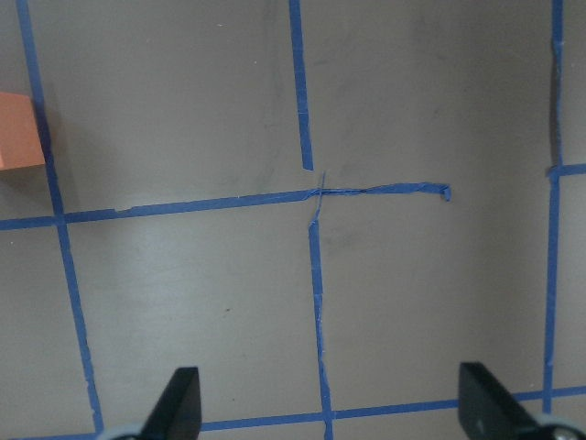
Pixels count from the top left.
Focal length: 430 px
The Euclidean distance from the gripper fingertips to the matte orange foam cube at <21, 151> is 13.5in.
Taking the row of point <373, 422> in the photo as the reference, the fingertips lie above it.
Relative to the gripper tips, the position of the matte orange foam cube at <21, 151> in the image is higher.
